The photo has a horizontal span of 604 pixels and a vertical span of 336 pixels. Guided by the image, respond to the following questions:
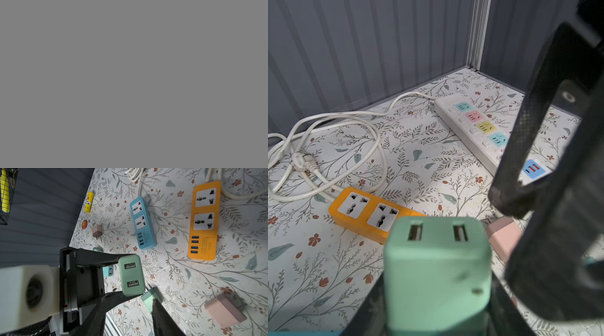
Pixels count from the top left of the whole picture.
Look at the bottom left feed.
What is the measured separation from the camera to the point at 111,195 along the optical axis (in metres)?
0.428

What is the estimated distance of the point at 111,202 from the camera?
1.389ft

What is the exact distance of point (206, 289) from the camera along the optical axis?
21.6 centimetres

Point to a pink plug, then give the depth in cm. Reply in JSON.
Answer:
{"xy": [225, 311], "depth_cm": 17.8}

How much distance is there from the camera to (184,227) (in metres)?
0.251

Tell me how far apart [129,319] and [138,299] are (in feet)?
0.238

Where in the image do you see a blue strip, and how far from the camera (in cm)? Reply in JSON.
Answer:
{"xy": [142, 223], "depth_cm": 29.1}

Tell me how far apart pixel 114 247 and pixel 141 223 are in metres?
0.153

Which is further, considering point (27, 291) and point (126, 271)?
point (126, 271)

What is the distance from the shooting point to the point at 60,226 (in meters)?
0.576

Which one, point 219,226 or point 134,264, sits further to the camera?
point 219,226

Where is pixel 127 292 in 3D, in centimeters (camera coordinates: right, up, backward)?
(-0.1, -4.2, -9.8)

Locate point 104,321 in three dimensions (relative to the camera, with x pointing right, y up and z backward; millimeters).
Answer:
(-22, -60, -84)

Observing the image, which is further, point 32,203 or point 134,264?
point 32,203

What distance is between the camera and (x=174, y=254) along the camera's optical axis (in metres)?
0.261

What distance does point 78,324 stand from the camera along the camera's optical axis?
0.381ft

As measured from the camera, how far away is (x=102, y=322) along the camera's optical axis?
0.077m

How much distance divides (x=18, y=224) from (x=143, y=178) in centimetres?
60.9

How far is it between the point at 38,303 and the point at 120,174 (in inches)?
18.70
